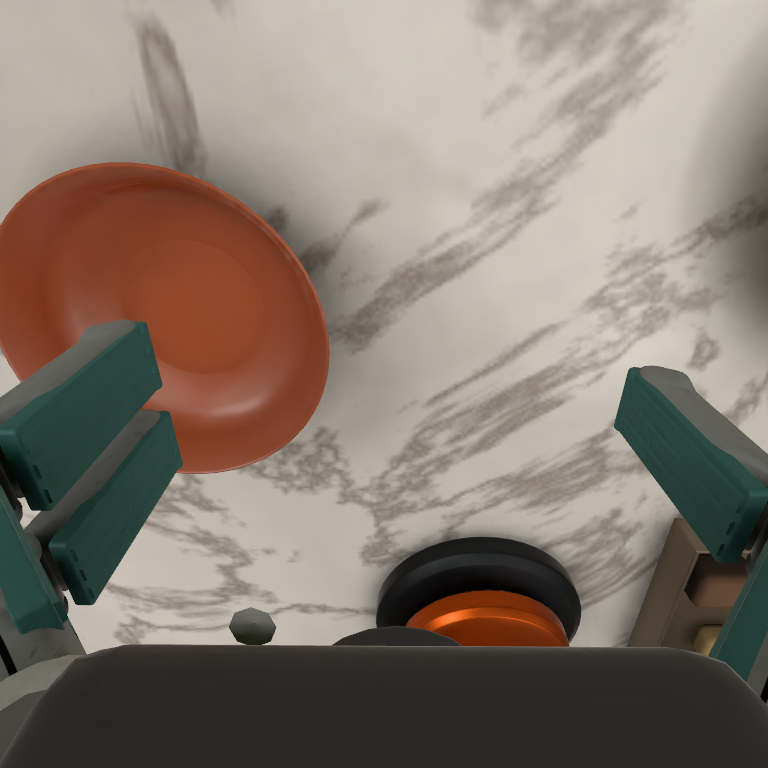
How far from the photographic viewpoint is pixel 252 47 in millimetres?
249

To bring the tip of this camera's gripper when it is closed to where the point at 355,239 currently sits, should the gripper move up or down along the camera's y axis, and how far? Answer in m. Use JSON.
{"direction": "up", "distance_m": 0.089}

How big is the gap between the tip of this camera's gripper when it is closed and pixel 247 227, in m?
0.18

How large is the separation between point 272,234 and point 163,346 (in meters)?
0.13

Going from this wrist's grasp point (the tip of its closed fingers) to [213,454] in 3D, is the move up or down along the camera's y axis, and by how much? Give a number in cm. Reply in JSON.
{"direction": "down", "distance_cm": 4.2}

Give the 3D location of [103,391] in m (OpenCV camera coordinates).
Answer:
(-0.059, 0.002, 0.105)

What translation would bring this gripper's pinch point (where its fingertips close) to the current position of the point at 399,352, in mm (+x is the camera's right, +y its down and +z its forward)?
(8, -24, 197)

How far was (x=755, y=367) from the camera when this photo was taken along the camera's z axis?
1.088 feet

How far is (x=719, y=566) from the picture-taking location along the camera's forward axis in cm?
39.4

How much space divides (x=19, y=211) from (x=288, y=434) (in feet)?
0.57

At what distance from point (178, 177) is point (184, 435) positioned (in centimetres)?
16.7

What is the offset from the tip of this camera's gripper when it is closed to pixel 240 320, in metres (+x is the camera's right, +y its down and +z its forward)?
(-0.093, -0.043, 0.180)

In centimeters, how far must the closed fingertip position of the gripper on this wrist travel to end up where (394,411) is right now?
22.1

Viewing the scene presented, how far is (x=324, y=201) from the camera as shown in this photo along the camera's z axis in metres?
0.28

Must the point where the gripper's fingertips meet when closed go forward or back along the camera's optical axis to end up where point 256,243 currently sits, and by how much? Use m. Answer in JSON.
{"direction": "forward", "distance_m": 0.148}

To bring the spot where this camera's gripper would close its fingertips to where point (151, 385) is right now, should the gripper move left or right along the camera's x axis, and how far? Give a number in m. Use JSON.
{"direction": "left", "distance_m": 0.060}

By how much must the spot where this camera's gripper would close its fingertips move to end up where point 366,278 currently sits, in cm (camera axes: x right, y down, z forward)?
(-1.3, -6.8, 17.3)

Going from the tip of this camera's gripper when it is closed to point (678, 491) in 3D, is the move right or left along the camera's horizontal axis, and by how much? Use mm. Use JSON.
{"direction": "right", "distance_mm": 60}

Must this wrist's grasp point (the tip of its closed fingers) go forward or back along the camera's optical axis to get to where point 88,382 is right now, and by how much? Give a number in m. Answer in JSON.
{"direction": "back", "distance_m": 0.033}

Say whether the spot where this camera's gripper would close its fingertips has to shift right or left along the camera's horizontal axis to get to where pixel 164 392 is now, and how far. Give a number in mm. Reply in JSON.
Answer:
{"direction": "left", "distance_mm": 149}
